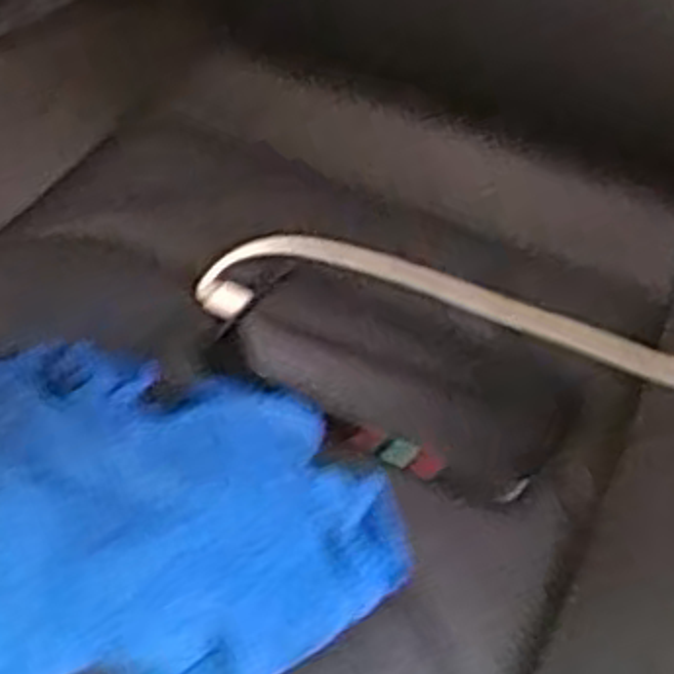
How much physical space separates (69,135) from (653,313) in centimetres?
33.9

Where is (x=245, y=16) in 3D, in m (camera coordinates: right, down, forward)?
(-0.052, -0.183, 0.646)

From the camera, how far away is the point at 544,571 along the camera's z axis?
0.46m

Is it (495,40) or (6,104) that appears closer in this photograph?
(495,40)

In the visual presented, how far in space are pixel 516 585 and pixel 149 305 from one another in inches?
9.40

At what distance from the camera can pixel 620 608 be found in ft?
1.40

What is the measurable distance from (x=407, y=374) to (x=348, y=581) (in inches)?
14.09

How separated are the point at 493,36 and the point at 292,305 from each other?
10.57 inches

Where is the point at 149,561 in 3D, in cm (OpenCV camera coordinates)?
(-6.2, 7.5, 38.4)

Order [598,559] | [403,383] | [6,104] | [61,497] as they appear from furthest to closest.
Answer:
[403,383] > [6,104] > [598,559] > [61,497]

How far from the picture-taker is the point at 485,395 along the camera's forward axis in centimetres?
72.5

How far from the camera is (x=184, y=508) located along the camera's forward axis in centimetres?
39.3

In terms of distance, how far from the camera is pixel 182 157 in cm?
64.4

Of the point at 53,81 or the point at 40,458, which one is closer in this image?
the point at 40,458

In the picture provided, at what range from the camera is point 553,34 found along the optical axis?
0.57 metres

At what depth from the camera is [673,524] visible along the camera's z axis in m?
0.44

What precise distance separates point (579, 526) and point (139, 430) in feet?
0.60

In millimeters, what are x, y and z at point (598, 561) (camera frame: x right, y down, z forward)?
(101, 86, 450)

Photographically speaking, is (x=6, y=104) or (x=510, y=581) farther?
(x=6, y=104)

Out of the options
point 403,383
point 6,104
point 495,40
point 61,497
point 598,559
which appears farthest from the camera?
point 403,383

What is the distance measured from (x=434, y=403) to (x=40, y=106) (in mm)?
308

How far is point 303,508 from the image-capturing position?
415 millimetres

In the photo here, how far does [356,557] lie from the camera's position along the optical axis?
413 millimetres
